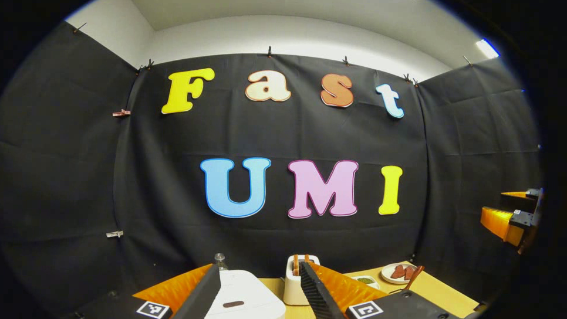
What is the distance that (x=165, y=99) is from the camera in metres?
0.84

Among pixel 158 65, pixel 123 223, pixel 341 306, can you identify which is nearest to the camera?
pixel 341 306

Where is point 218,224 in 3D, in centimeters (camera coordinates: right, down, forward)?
(-29.1, 33.3, 76.8)

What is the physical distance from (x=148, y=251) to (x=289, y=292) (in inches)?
29.67

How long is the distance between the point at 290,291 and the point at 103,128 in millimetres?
1193

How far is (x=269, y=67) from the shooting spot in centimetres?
96.0

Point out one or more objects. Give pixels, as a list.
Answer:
- white rice cooker (240, 313)

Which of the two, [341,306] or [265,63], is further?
[265,63]

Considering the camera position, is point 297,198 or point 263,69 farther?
point 263,69

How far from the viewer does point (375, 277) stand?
0.65 metres

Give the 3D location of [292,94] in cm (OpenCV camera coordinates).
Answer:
(5.5, -38.7, 93.8)

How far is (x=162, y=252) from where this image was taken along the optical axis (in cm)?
68.8

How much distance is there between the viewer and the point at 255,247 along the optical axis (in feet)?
2.53

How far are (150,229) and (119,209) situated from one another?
0.709ft

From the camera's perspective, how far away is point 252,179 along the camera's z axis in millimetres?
831

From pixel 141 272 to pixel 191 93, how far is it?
1161 millimetres

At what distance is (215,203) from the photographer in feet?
2.58

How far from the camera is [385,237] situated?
0.80m
